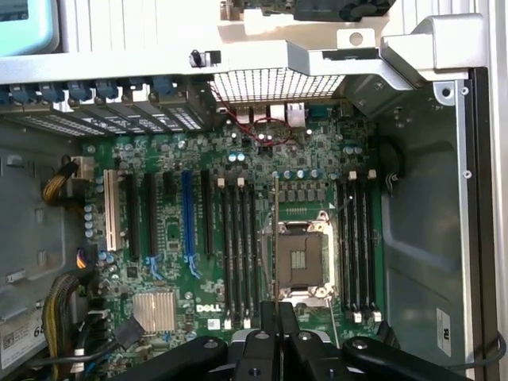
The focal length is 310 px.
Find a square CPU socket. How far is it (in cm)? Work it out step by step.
Pixel: (300, 252)
Edge pixels: (300, 235), (300, 286)
Size in pixels = 286 - 235 = 51 px
Real size ~ 5.6 cm
Distance = focal length * real size / size in pixels = 310 * 5.6 / 51 = 34.0 cm
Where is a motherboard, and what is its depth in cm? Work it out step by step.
Pixel: (189, 210)
Edge pixels: (98, 253), (380, 216)
Size in pixels = sqrt((380 - 98)**2 + (253 - 216)**2) = 284 px
Real size ~ 30.8 cm
Distance = focal length * real size / size in pixels = 310 * 30.8 / 284 = 33.6 cm
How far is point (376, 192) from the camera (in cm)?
33.6
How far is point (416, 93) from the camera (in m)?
0.210
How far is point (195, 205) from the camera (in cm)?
34.1
